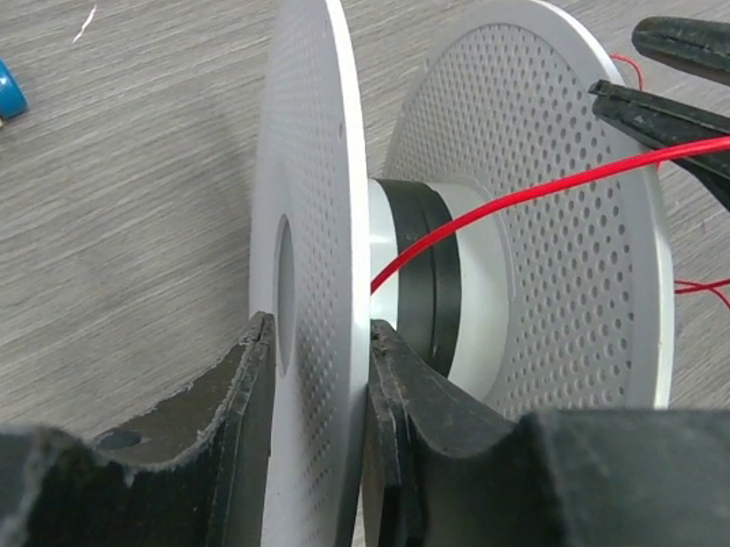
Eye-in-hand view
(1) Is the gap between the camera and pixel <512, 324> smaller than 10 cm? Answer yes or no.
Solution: No
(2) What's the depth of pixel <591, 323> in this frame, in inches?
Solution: 6.0 in
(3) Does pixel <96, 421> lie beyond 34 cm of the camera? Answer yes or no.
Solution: No
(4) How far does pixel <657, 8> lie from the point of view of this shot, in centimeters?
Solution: 42.1 cm
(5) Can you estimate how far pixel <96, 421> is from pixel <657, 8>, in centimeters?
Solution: 44.5 cm
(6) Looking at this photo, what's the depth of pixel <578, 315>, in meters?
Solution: 0.155 m
